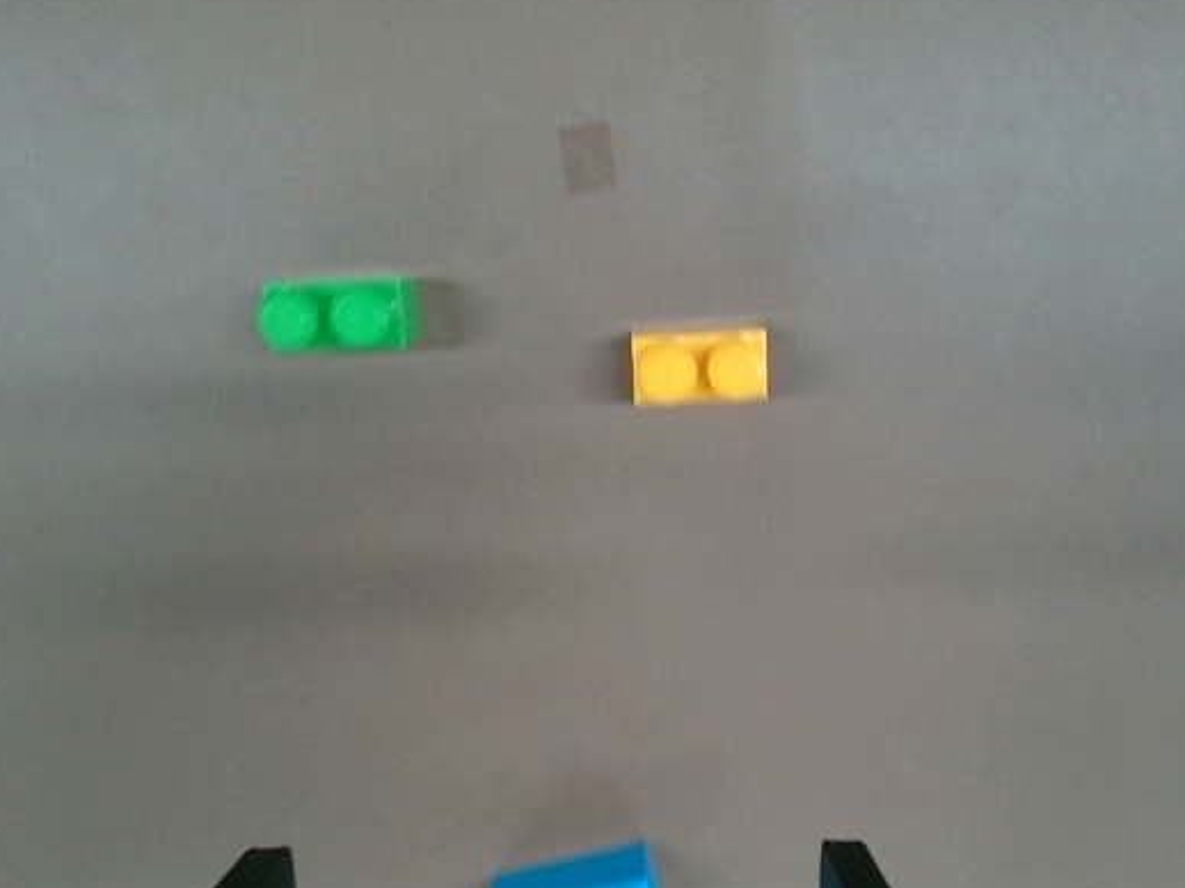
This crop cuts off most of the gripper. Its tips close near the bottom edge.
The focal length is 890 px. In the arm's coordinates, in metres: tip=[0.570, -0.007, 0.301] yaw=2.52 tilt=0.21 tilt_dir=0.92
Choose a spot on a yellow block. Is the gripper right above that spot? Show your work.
Yellow block: pixel (719, 365)
Spot straight below the gripper: (601, 465)
Offset right in the picture ≈ 0.057 m
Offset up in the picture ≈ 0.057 m
Picture right, in the arm's axes = (cos(yaw), sin(yaw)) = (cos(2.52), sin(2.52)) = (-0.813, 0.582)
Picture up, in the arm's axes = (-sin(yaw), cos(yaw)) = (-0.582, -0.813)
Move = offset right × picture right + offset up × picture up = 0.057 × (-0.813, 0.582) + 0.057 × (-0.582, -0.813) = (-0.080, -0.013) m
New position = tip + move = (0.570, -0.007) + (-0.080, -0.013) = (0.490, -0.020) m
Length of the move = √((-0.080)² + (-0.013)²) = 0.081 m
Lined up (within 0.02 m)? 0.081 ≥ 0.02, so no
